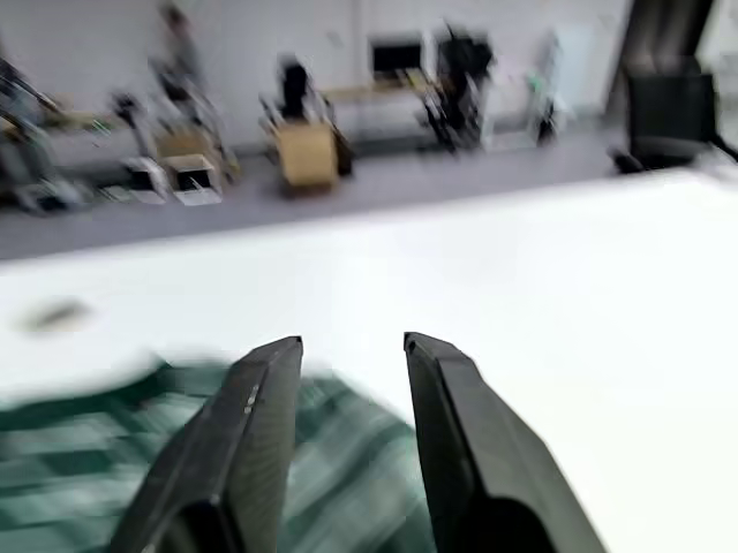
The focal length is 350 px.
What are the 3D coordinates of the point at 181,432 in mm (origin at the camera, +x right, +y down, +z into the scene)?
(-32, 23, 61)

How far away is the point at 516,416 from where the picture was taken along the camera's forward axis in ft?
0.22

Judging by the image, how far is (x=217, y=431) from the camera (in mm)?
60

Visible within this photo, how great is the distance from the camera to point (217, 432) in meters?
0.06

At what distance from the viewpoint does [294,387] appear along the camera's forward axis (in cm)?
9.2

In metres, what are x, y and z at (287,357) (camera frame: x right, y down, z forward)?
(-0.019, 0.014, 0.087)

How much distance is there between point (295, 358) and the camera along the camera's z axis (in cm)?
9.4

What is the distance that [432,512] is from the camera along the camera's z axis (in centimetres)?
7.4

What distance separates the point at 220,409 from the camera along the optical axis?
6.5cm

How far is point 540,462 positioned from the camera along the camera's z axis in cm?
6.0

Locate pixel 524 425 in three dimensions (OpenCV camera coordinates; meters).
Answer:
(0.029, 0.023, 0.064)

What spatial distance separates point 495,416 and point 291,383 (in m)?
0.05

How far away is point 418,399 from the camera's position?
87 mm
